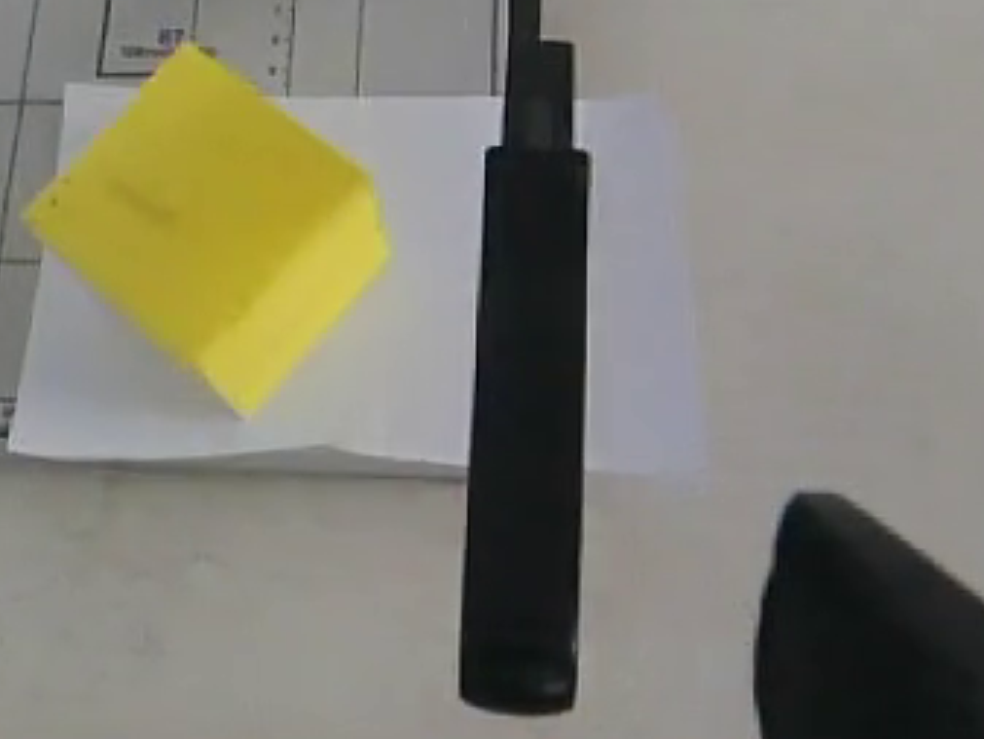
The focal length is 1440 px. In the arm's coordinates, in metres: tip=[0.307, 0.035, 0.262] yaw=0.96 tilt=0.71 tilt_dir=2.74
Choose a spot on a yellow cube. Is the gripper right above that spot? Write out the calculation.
Yellow cube: at (208, 211)
Spot straight below the gripper: (462, 656)
Offset right in the picture ≈ -0.066 m
Offset up in the picture ≈ 0.104 m
Picture right, in the arm's axes = (cos(yaw), sin(yaw)) = (cos(0.96), sin(0.96)) = (0.574, 0.819)
Picture up, in the arm's axes = (-sin(yaw), cos(yaw)) = (-0.819, 0.574)
Move = offset right · picture right + offset up · picture up = -0.066 · (0.574, 0.819) + 0.104 · (-0.819, 0.574) = (-0.123, 0.006) m
Goal = tip + move = (0.307, 0.035) + (-0.123, 0.006) = (0.184, 0.041) m
Distance to move = √((-0.123)² + 0.006²) = 0.123 m
Lined up (within 0.02 m)? 0.123 ≥ 0.02, so no
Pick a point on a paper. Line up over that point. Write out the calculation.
Paper: at (383, 392)
Spot straight below the gripper: (462, 656)
Offset right in the picture ≈ -0.032 m
Offset up in the picture ≈ 0.072 m
Picture right, in the arm's axes = (cos(yaw), sin(yaw)) = (cos(0.96), sin(0.96)) = (0.574, 0.819)
Picture up, in the arm's axes = (-sin(yaw), cos(yaw)) = (-0.819, 0.574)
Move = offset right · picture right + offset up · picture up = -0.032 · (0.574, 0.819) + 0.072 · (-0.819, 0.574) = (-0.077, 0.015) m
Goal = tip + move = (0.307, 0.035) + (-0.077, 0.015) = (0.230, 0.050) m
Distance to move = √((-0.077)² + 0.015²) = 0.078 m
Lined up before moving (within 0.02 m)? 0.078 ≥ 0.02, so no
